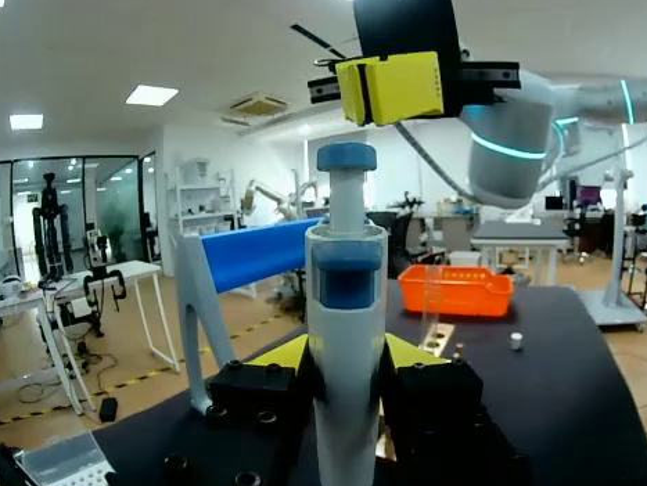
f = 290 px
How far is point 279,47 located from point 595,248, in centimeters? 536.0
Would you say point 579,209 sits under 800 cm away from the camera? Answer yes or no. yes
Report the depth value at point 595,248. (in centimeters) 327.1
